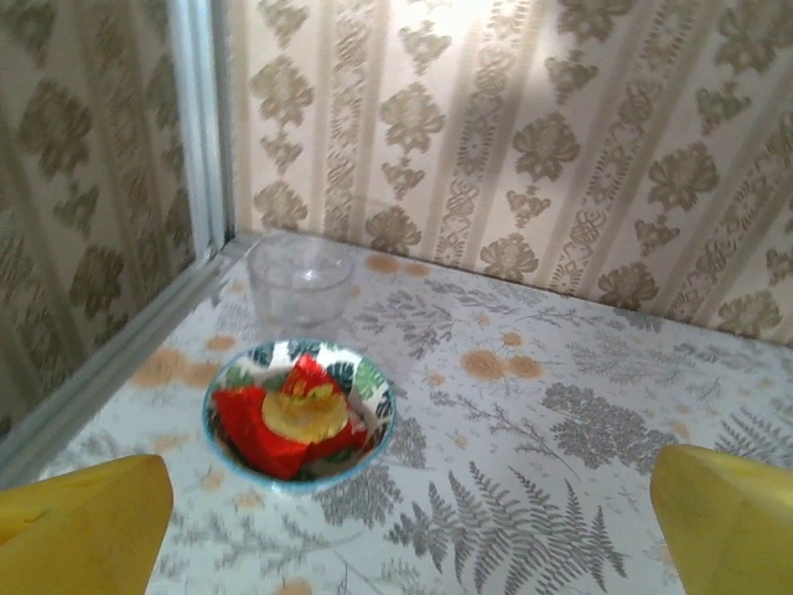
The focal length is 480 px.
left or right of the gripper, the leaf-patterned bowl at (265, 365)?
Left.

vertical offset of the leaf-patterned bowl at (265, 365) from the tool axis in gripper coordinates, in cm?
Down 12.4 cm.

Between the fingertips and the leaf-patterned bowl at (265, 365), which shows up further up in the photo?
The leaf-patterned bowl at (265, 365).

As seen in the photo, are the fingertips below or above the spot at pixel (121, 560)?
Above.

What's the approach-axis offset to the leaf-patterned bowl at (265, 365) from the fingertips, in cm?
About 22.3 cm.

